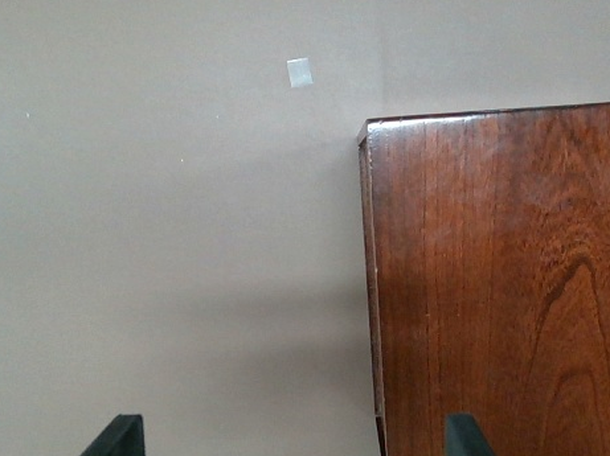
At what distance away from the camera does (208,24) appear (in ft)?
1.898

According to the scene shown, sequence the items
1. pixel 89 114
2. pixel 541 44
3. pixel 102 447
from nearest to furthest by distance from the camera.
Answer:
pixel 102 447 < pixel 541 44 < pixel 89 114

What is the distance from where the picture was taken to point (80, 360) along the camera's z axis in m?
0.630

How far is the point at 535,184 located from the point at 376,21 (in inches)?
11.44

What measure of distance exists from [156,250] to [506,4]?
1.584ft

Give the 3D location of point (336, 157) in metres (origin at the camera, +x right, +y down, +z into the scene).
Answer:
(0.037, -0.080, 0.586)

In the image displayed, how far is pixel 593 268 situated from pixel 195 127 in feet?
1.411

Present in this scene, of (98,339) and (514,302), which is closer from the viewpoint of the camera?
(514,302)

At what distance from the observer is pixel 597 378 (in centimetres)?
38.7

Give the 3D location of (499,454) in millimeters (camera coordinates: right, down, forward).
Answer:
(156, 181, 398)

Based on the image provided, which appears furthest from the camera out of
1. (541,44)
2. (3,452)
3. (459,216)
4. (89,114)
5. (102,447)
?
(3,452)

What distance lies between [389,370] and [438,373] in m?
0.038

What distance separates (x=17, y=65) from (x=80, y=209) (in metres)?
0.175

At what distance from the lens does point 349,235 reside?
59.5 centimetres

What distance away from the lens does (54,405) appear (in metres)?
0.638

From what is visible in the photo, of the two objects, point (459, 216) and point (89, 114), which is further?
point (89, 114)

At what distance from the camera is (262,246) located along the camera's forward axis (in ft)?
1.975

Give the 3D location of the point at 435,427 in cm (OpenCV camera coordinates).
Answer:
(10.4, 15.9, 39.8)

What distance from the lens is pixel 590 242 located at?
37.5 centimetres

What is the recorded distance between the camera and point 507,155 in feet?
1.220

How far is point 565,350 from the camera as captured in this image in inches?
15.19

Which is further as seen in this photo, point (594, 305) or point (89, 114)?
point (89, 114)

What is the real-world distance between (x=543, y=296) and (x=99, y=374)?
0.514 meters
